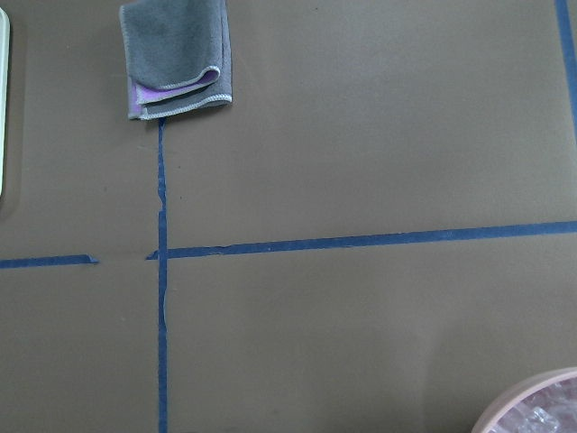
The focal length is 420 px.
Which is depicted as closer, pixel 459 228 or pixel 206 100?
pixel 459 228

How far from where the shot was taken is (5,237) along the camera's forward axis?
1.561 feet

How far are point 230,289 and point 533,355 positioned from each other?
27.8cm

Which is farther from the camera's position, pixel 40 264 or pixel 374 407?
pixel 40 264

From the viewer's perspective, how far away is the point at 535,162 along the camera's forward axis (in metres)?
0.37

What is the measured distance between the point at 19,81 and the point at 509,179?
1.815 feet

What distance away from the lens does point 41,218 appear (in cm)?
46.9

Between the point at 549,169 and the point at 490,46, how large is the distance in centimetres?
12.8

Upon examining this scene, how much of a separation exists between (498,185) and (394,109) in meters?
0.12

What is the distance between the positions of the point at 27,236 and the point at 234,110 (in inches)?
10.86

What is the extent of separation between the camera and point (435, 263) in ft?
1.25

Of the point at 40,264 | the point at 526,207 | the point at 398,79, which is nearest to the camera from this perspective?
the point at 526,207

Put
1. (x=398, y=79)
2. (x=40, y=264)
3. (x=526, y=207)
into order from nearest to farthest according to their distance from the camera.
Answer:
(x=526, y=207) → (x=398, y=79) → (x=40, y=264)

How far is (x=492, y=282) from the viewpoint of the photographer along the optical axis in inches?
14.49

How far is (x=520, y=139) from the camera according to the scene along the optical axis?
0.38 metres

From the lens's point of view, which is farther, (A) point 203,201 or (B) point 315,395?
(A) point 203,201

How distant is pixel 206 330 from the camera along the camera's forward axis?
1.360 feet

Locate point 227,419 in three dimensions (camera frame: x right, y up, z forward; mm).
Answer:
(-59, -195, 399)

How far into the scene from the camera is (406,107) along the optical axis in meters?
0.40

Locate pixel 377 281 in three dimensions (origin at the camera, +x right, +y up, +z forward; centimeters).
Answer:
(8.2, -6.2, 38.8)

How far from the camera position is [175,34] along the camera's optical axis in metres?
0.45

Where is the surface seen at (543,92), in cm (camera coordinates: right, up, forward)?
(23.1, 11.2, 37.9)

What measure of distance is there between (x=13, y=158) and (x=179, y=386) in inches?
12.90
